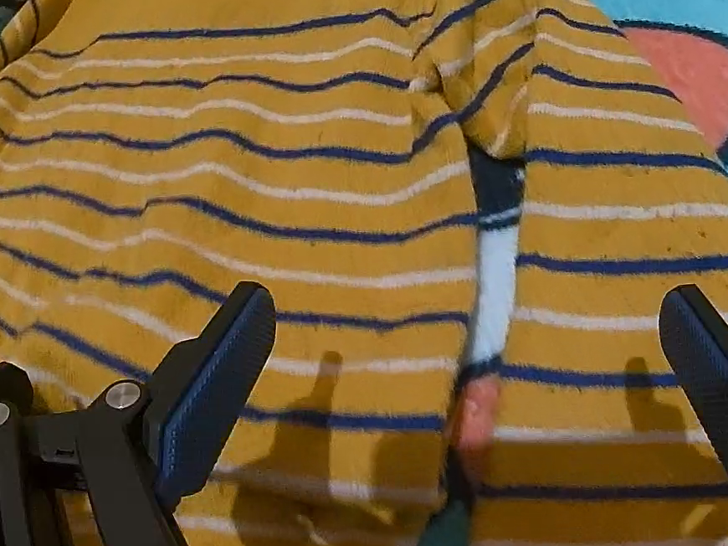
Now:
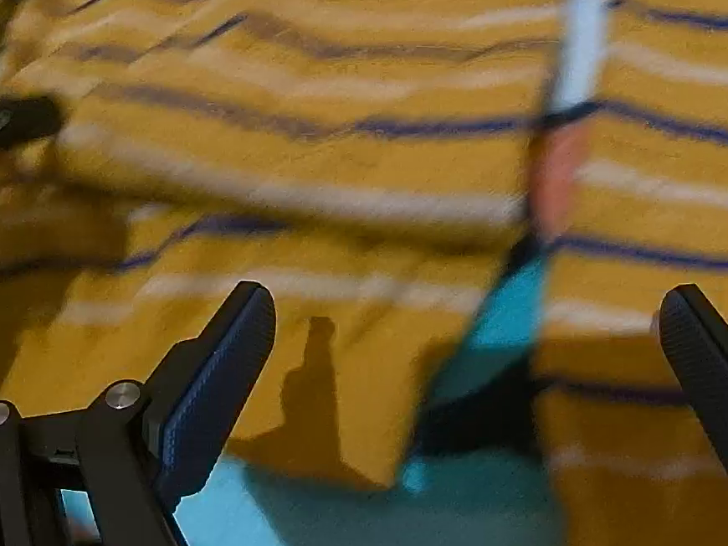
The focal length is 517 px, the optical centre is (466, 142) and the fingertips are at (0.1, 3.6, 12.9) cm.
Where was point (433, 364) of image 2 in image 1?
out of view
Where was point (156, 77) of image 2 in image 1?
[93, 317]
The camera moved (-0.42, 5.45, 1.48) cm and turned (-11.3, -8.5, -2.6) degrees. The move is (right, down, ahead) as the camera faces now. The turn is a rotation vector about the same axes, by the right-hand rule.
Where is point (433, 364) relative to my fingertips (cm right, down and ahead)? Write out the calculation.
In image 1: out of view, so can't triangulate
Estimated depth: about 13.6 cm
Right of the camera: about -1.0 cm
Down from the camera: about 6.3 cm
Offset = (right, down, depth) - fingertips = (-1.0, 6.3, 13.6) - (0.1, 3.6, 12.9) = (-1.1, 2.7, 0.7) cm
Would closing now pinch that exact spot? no
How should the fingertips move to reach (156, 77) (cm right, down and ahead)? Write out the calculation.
In image 1: (93, 317)
Lens distortion: too large to triangulate
Estimated depth: about 16.6 cm
Right of the camera: about -11.5 cm
Down from the camera: about -2.4 cm
Offset = (right, down, depth) - fingertips = (-11.5, -2.4, 16.6) - (0.1, 3.6, 12.9) = (-11.6, -6.0, 3.7) cm
Would closing now pinch that exact spot? no
